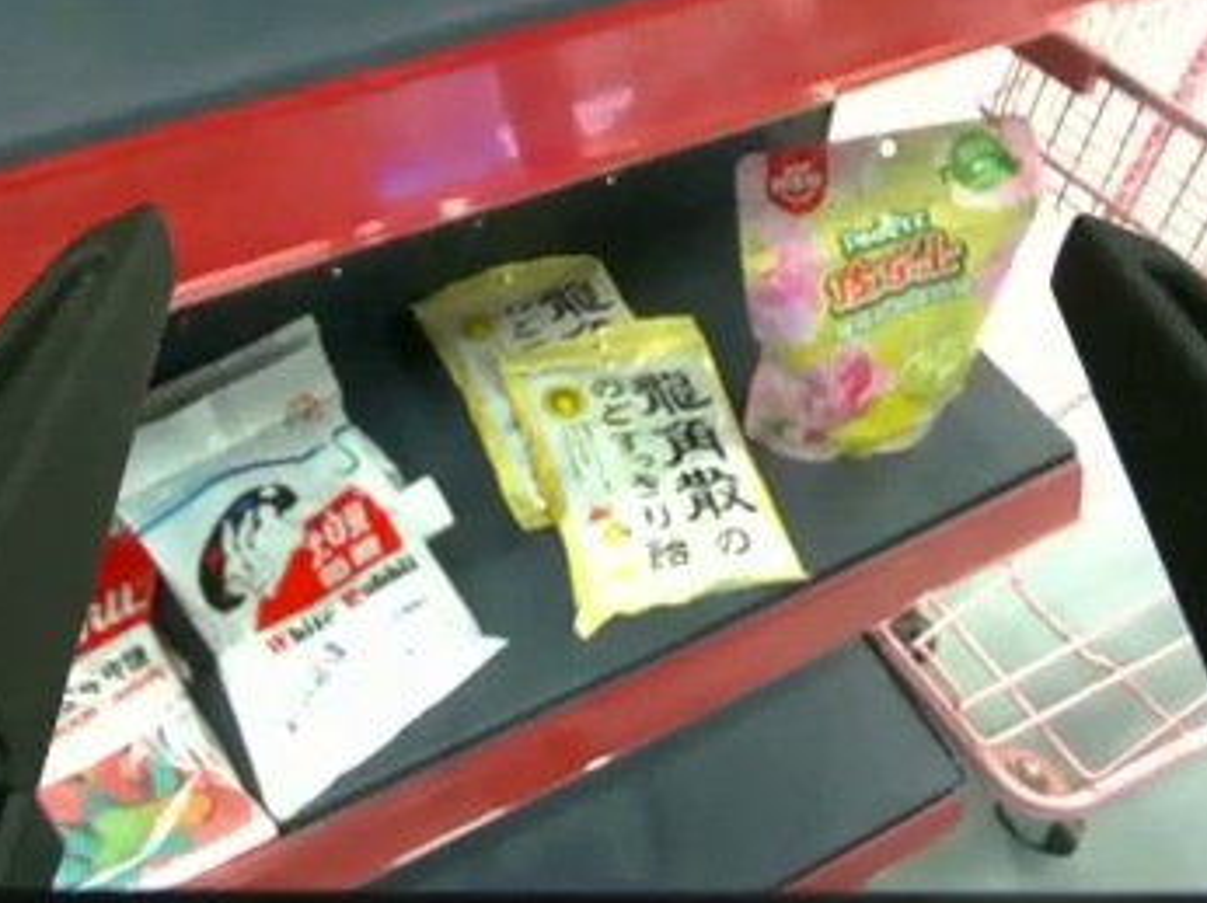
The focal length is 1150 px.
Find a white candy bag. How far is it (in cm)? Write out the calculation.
Pixel: (270, 507)
Edge pixels: (192, 619), (438, 496)
Apparent size = √((438 − 192)² + (619 − 496)²) = 275 px
Physical size ≈ 14.4 cm
Distance from the camera = focal length × physical size / apparent size = 1150 × 14.4 / 275 = 60.2 cm
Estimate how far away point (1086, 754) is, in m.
1.08
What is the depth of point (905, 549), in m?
0.66
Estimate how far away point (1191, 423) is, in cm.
10.6
